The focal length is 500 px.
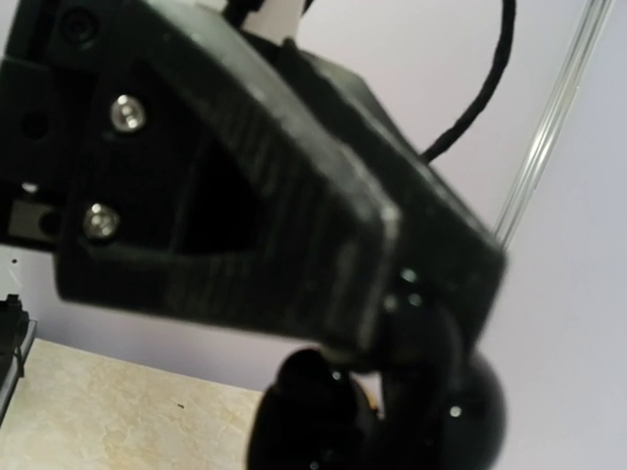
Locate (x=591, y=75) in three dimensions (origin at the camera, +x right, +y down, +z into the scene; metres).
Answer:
(0.528, -0.298, 0.836)

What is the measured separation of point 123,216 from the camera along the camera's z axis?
0.296 ft

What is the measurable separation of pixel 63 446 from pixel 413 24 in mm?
770

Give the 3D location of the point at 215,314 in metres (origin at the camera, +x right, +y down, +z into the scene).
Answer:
(-0.013, 0.011, 0.067)

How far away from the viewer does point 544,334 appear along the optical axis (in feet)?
2.562

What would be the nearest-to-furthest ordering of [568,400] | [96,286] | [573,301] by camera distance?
1. [96,286]
2. [568,400]
3. [573,301]

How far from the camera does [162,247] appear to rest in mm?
92

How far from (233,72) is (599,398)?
773 millimetres

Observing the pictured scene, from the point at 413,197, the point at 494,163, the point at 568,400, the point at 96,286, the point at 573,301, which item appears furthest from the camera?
the point at 494,163

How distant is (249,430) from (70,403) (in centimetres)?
25.3

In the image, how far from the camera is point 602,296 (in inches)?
27.54

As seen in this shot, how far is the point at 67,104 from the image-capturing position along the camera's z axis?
0.095 meters

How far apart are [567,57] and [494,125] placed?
0.216 metres

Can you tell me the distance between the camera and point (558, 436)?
68.9 centimetres

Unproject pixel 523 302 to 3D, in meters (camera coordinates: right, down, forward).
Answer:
(0.382, 0.119, 0.843)

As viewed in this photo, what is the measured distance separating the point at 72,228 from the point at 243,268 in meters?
0.046

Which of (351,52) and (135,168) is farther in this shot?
(351,52)

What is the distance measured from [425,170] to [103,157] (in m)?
0.057

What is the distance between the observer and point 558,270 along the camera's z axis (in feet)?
2.604

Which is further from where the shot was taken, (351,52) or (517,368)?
(517,368)

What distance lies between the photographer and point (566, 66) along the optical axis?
2.847 ft

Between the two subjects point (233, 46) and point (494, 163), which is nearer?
point (233, 46)

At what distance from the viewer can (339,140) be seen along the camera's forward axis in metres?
0.079
